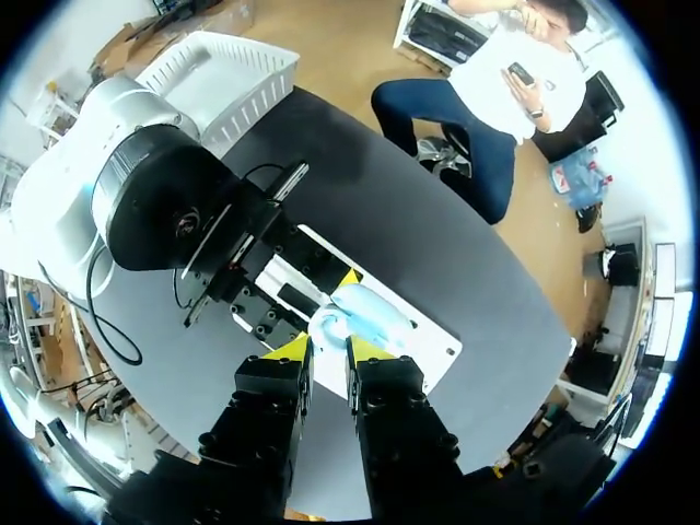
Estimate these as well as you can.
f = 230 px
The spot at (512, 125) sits 56.6cm from the camera.
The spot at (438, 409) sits 28.8cm from the camera.
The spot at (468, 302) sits 30.7cm from the camera.
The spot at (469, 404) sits 29.2cm from the camera.
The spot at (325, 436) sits 27.7cm from the camera.
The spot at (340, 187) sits 31.1cm from the camera.
